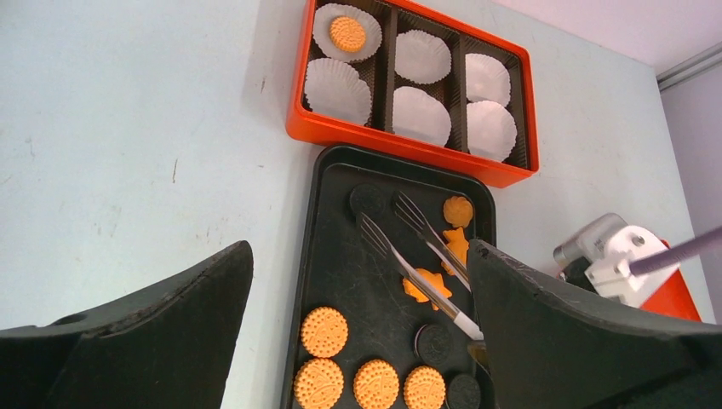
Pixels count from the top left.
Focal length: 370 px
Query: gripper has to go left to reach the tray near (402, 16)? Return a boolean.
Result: false
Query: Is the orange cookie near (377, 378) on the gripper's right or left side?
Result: right
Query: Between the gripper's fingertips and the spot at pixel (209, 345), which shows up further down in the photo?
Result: the spot at pixel (209, 345)
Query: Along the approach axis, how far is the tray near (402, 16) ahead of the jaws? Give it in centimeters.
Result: about 41.5 centimeters
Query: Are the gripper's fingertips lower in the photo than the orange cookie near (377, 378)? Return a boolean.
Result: false
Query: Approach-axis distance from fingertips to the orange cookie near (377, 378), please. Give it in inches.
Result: about 0.7 inches
